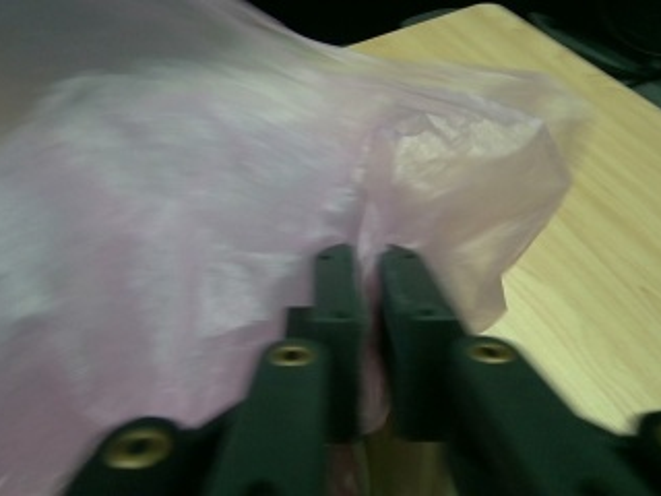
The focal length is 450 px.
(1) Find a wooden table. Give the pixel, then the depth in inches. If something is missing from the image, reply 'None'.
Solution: (635, 249), 14 inches
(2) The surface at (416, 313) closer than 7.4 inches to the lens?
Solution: yes
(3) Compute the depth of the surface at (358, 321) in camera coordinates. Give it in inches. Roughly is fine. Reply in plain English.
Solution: The depth is 3 inches.
